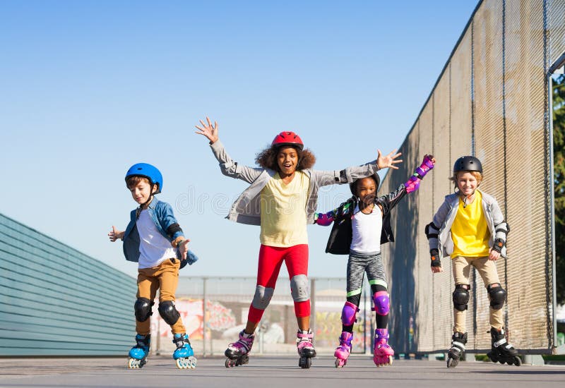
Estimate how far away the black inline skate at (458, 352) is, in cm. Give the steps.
Edges: (460, 332), (452, 367)
Physical size ≈ 28.7 cm
Size in pixels = √((460 − 452)² + (367 − 332)²) = 36 px
Focal length ≈ 770 px
Distance from the camera = focal length × physical size ÷ size in pixels = 770 × 28.7 ÷ 36 = 613.9 cm
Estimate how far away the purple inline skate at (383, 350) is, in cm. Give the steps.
Edges: (383, 328), (383, 366)
Physical size ≈ 31.8 cm
Size in pixels = 366 − 328 = 38 px
Distance from the camera = focal length × physical size ÷ size in pixels = 770 × 31.8 ÷ 38 = 644.4 cm
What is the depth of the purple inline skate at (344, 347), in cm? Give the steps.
Edges: (349, 332), (336, 367)
Physical size ≈ 31.0 cm
Size in pixels = √((349 − 336)² + (367 − 332)²) = 37 px
Distance from the camera = focal length × physical size ÷ size in pixels = 770 × 31.0 ÷ 37 = 645.1 cm
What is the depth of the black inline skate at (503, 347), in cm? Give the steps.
Edges: (503, 328), (503, 364)
Physical size ≈ 28.3 cm
Size in pixels = 364 − 328 = 36 px
Distance from the camera = focal length × physical size ÷ size in pixels = 770 × 28.3 ÷ 36 = 605.3 cm
